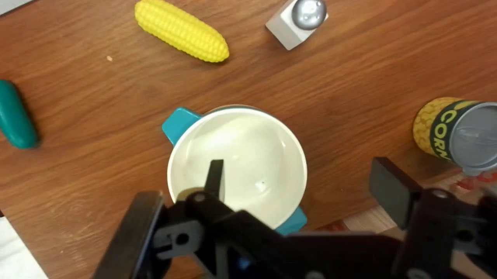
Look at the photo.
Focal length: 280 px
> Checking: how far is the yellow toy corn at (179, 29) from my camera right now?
about 0.256 meters
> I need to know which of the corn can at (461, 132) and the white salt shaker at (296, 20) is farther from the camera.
the corn can
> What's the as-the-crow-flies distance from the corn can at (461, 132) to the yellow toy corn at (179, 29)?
about 0.273 meters
